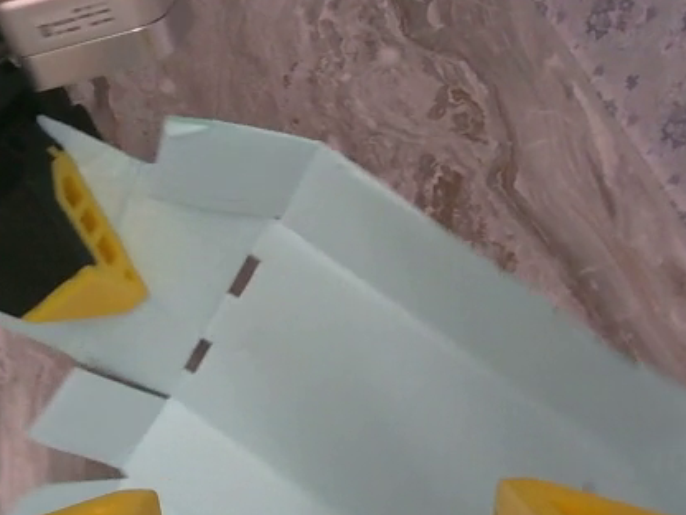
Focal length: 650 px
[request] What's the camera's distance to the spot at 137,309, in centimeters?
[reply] 23.9 cm
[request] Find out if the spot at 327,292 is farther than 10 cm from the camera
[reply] yes
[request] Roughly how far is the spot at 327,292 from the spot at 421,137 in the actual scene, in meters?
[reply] 0.257 m
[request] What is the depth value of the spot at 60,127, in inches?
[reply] 8.0 in
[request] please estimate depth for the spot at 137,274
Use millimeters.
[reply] 230 mm
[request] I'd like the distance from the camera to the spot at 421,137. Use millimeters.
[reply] 462 mm
